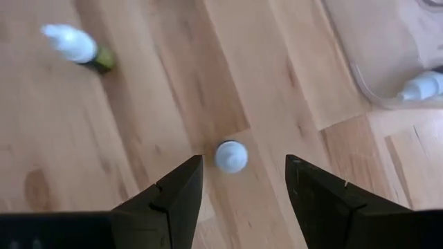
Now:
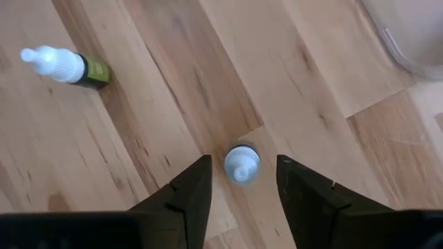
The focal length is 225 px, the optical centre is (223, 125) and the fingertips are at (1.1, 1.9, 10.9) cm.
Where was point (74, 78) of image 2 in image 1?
[83, 59]
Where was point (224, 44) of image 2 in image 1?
[225, 53]
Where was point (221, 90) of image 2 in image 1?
[217, 93]
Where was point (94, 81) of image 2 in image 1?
[99, 65]
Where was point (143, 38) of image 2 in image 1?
[152, 34]
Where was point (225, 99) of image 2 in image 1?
[219, 100]
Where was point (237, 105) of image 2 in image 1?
[228, 107]
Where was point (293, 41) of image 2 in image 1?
[282, 62]
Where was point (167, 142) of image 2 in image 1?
[160, 132]
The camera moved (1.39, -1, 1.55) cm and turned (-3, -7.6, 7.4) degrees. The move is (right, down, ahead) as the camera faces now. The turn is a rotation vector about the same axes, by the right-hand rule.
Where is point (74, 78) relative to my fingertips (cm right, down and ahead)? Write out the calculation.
In image 1: (83, 59)
Lens distortion: small
Without the rotation = (83, 59) rotated by (3, 7.6, -7.4) degrees = (112, 67)
Shift in x = 112 − 74 = 38 px
Pixels from centre = 112 − 223 = -111 px
Depth = (focal length × move right − pixels from centre × move ahead) / shift = (225 × 1.39 − (-111) × 1.55) / 38 = (312.75 − (-172.05)) / 38 = 484.8 / 38 = 12.8 cm
Right of the camera = (x − centre x) × depth / focal length = (74 − 223) × 12.8 / 225 = -8.5 cm
Down from the camera = (y − centre y) × depth / focal length = (78 − 125) × 12.8 / 225 = -2.7 cm
From the fingertips = (right, down, depth) − fingertips = (-8.5, -2.7, 12.8) − (1.1, 1.9, 10.9) = (-9.6, -4.6, 1.9) cm
Between the fingers? no
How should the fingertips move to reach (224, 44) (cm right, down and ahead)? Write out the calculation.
In image 1: (225, 53)
Lens distortion: small
Without the rotation = (225, 53) rotated by (3, 7.6, -7.4) degrees = (245, 38)
Shift in x = 245 − 224 = 21 px
Pixels from centre = 245 − 223 = 22 px
Depth = (focal length × move right − pixels from centre × move ahead) / shift = (225 × 1.39 − 22 × 1.55) / 21 = (312.75 − 34.1) / 21 = 278.65 / 21 = 13.3 cm
Right of the camera = (x − centre x) × depth / focal length = (224 − 223) × 13.3 / 225 = 0.1 cm
Down from the camera = (y − centre y) × depth / focal length = (44 − 125) × 13.3 / 225 = -4.8 cm
From the fingertips = (right, down, depth) − fingertips = (0.1, -4.8, 13.3) − (1.1, 1.9, 10.9) = (-1.0, -6.7, 2.4) cm
Between the fingers? no
